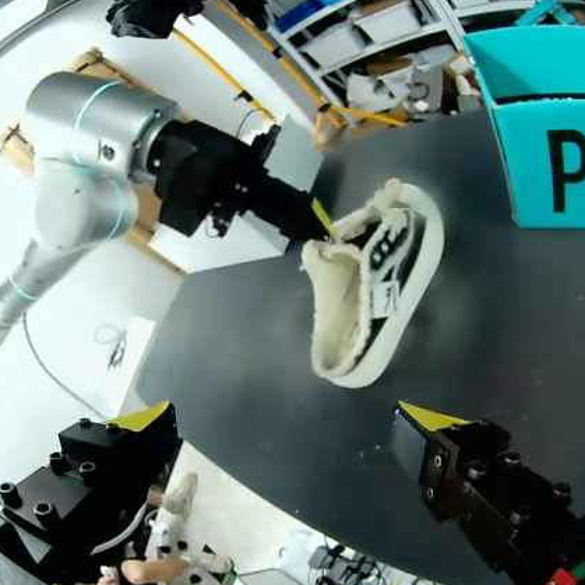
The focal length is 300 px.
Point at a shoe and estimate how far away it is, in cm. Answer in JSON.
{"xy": [370, 274], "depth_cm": 26.6}
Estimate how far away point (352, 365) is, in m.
0.277
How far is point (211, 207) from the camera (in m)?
0.242
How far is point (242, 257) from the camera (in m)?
0.587
